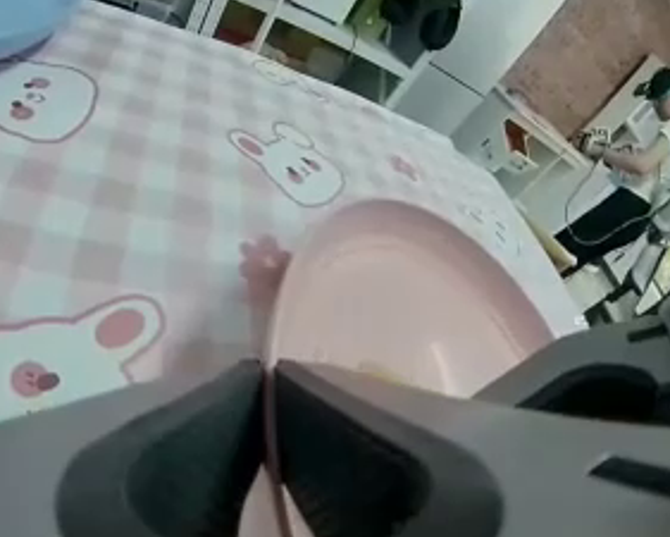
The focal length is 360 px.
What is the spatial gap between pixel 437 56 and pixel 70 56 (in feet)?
5.609

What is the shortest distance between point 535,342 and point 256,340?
0.602ft

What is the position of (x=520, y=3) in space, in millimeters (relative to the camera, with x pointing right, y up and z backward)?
(939, 1156, -1343)

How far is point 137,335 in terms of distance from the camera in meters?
0.131

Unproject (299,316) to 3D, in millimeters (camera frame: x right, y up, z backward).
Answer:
(-15, -21, -157)

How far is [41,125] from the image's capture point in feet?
0.460

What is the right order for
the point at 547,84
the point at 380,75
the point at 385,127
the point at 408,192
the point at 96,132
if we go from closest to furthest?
the point at 96,132, the point at 408,192, the point at 385,127, the point at 380,75, the point at 547,84

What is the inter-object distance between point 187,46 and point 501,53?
1852mm

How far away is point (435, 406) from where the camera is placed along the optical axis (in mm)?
83

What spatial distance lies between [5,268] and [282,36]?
1.907 metres

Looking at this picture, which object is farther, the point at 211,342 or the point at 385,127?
the point at 385,127

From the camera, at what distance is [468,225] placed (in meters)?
0.368

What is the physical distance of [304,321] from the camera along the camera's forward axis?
15.8 cm

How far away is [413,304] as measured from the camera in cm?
20.9

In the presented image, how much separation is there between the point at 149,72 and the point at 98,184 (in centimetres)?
12.4

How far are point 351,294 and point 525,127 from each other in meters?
2.425

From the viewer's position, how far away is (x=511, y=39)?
1.507m

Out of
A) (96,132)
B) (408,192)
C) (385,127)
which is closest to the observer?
(96,132)

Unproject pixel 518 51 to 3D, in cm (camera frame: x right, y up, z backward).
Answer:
(100.1, 104.6, -158.6)

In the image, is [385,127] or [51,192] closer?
[51,192]

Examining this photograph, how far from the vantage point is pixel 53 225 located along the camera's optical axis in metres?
0.126

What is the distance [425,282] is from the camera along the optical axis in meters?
0.220

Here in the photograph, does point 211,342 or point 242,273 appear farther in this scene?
point 242,273
